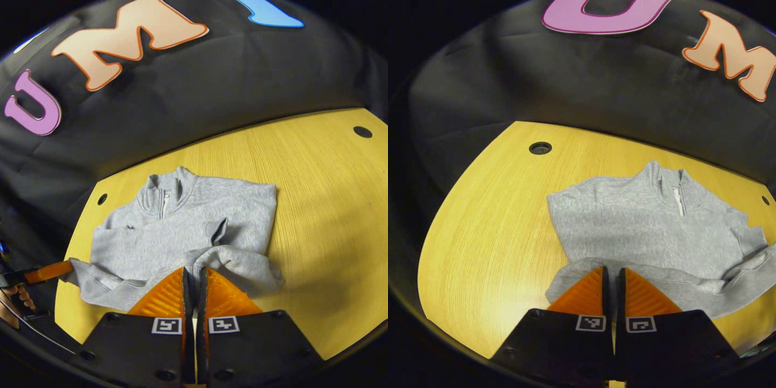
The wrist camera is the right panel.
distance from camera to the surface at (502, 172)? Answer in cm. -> ~31.9 cm
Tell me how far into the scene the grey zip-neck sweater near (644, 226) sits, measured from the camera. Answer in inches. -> ~9.8 in
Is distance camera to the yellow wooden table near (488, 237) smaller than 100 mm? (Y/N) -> N
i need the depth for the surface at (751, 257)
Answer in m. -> ~0.188 m
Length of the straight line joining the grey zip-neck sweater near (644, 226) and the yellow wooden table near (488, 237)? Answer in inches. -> ~9.5 in
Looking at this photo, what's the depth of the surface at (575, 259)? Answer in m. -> ~0.205 m
